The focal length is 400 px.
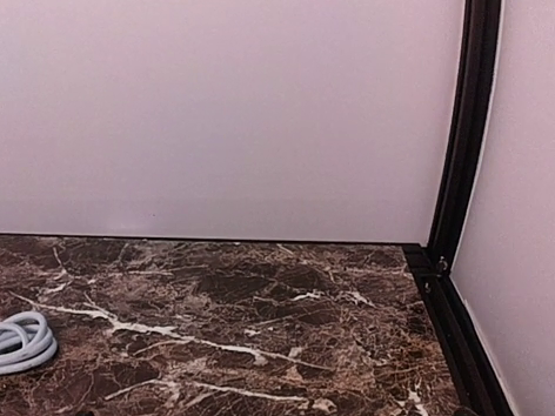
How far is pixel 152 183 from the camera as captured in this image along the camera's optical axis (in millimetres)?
460

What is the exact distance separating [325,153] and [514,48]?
232 mm

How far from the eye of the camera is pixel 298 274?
0.400 m

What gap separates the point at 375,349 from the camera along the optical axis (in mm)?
306

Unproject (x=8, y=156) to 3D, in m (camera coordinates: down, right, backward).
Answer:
(-0.072, -0.349, -0.442)

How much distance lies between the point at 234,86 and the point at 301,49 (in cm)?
8.0

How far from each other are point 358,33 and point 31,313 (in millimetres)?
409

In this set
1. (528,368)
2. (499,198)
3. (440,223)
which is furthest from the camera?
(440,223)

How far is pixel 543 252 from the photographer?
27.5cm

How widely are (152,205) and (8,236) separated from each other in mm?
209

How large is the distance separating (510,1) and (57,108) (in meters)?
0.506

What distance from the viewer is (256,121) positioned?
428 millimetres

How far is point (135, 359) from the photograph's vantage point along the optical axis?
0.955 feet

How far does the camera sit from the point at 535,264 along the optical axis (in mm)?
284

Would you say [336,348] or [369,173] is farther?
[369,173]

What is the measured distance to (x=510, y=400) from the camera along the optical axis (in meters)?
0.273

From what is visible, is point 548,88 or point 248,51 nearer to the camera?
point 548,88

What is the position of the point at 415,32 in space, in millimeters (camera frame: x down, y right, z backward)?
(-186, 144, -380)

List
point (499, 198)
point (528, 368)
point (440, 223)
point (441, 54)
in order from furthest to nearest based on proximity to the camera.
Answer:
1. point (440, 223)
2. point (441, 54)
3. point (499, 198)
4. point (528, 368)

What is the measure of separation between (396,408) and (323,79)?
318mm

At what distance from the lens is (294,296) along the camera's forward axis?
367 millimetres

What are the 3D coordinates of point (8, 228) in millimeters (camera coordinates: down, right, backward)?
(24, -384, -487)
